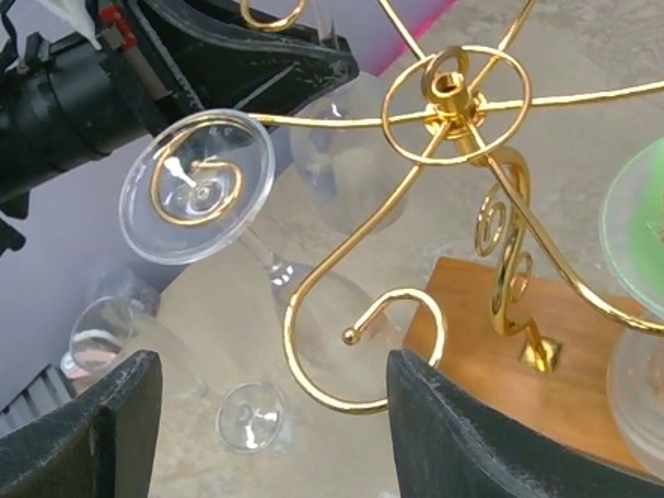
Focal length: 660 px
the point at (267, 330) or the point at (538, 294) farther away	The point at (267, 330).
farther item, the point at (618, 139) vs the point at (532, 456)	The point at (618, 139).
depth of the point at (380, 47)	75.7 centimeters.
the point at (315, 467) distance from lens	54.5 centimeters.
